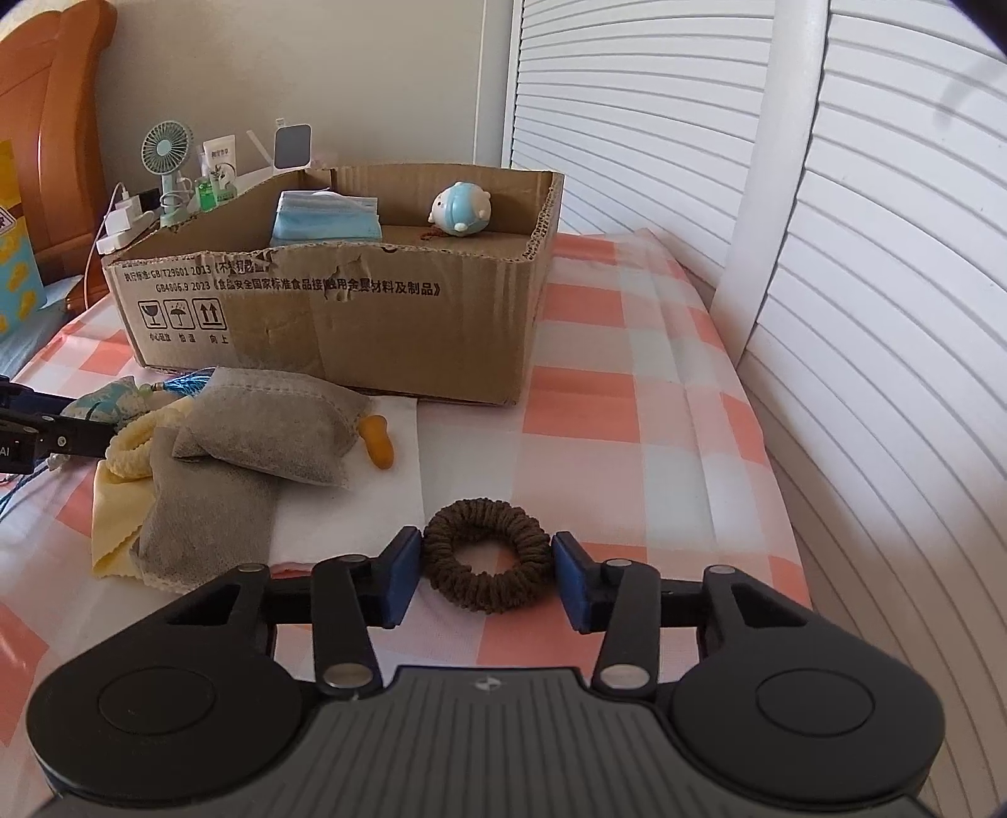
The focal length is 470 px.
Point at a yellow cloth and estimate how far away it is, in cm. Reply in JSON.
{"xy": [124, 504], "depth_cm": 16.3}
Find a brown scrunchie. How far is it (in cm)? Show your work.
Location: (466, 521)
Edge pixels: (488, 499), (488, 612)
Size in the image = 612 − 499 = 113 px
True size ≈ 3.7 cm
Distance = focal length × true size / size in the image = 470 × 3.7 / 113 = 15.4 cm
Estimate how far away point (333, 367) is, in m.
0.22
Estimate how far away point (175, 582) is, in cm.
13.0
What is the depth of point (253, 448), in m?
0.17
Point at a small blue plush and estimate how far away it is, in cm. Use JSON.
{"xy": [459, 211], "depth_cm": 34.8}
